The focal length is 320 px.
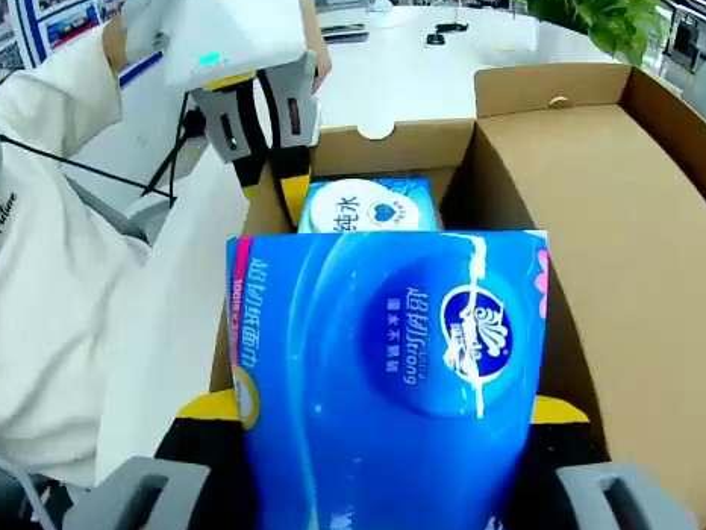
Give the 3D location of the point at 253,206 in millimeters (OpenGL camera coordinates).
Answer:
(-59, 34, -181)

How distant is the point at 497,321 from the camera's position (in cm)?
6.7

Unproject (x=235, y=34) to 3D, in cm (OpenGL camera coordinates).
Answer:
(-5.0, 9.4, -9.9)

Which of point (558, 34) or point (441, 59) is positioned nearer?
point (558, 34)

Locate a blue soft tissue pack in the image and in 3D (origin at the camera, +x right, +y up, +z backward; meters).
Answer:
[384,397], at (0.007, -0.030, -0.068)

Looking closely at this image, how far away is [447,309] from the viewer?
0.068 m

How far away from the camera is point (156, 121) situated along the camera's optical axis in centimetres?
170.2

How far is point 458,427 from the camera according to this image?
0.065m

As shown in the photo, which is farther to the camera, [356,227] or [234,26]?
[356,227]

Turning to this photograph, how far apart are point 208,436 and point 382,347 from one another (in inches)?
2.18

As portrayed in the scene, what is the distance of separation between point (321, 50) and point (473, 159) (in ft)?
0.455

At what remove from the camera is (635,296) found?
0.343 feet

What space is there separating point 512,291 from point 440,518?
62 millimetres

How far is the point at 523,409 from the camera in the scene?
2.58 inches

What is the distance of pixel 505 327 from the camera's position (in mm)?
67

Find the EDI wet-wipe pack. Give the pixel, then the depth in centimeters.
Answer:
(368, 205), 21.1 centimeters

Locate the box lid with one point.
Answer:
(649, 261)

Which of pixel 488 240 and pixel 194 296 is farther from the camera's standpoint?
pixel 194 296

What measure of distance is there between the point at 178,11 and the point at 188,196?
291mm

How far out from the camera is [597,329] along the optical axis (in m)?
0.105
